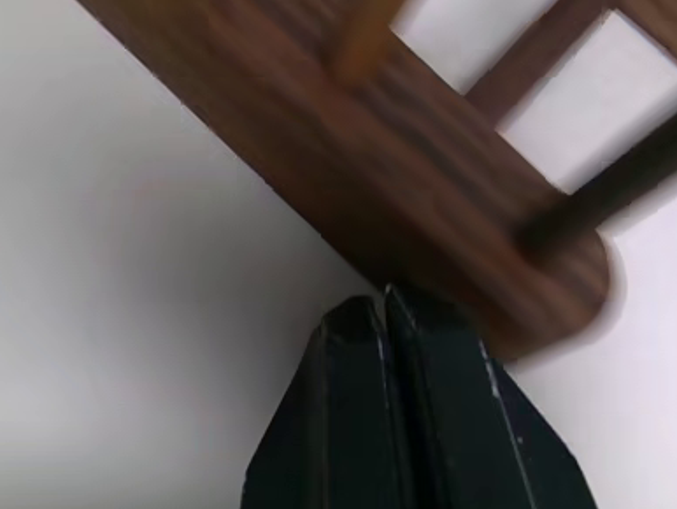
Out of the spot at pixel x=421, y=492 and the spot at pixel x=58, y=423, which is closer in? Reply in plain English.
Looking at the spot at pixel x=421, y=492 and the spot at pixel x=58, y=423, the camera sits closer to the spot at pixel x=421, y=492.
Of the spot at pixel x=477, y=121 and the spot at pixel x=432, y=458, which one is farther from the camera? Reply in plain English.
From the camera's viewpoint, the farther of the spot at pixel x=432, y=458 and the spot at pixel x=477, y=121 is the spot at pixel x=477, y=121.
camera to the spot at pixel x=32, y=200 distance pls
Reply in plain English.
The camera's distance to the spot at pixel x=32, y=200 comes out to 10.0 cm.
What's the z-distance of the spot at pixel x=416, y=295 from the camera? Reply in plain English.
The spot at pixel x=416, y=295 has a depth from the camera of 8.4 cm.
Depth to the spot at pixel x=190, y=278, please. Reply in plain English.
Judging by eye, the spot at pixel x=190, y=278 is 10.3 cm from the camera.
